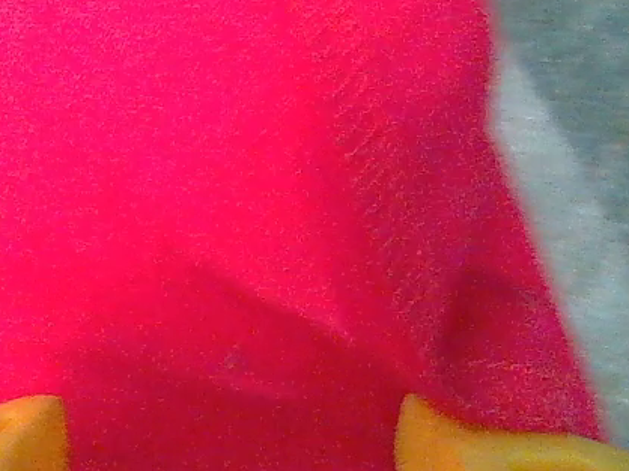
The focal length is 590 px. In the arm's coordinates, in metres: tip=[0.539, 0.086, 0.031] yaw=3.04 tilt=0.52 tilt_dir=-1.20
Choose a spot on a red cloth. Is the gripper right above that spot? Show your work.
Red cloth: pixel (161, 172)
Spot straight below the gripper: (248, 400)
Gap right in the picture ≈ -0.015 m
Gap up in the picture ≈ 0.040 m
Picture right, in the arm's axes = (cos(yaw), sin(yaw)) = (cos(3.04), sin(3.04)) = (-0.995, 0.101)
Picture up, in the arm's axes = (-sin(yaw), cos(yaw)) = (-0.101, -0.995)
Move = gap right × picture right + gap up × picture up = -0.015 × (-0.995, 0.101) + 0.040 × (-0.101, -0.995) = (0.011, -0.041) m
New position = tip + move = (0.539, 0.086) + (0.011, -0.041) = (0.550, 0.045) m
Length of the move = √(0.011² + (-0.041)²) = 0.042 m
Lined up (within 0.02 m)? 0.042 ≥ 0.02, so no
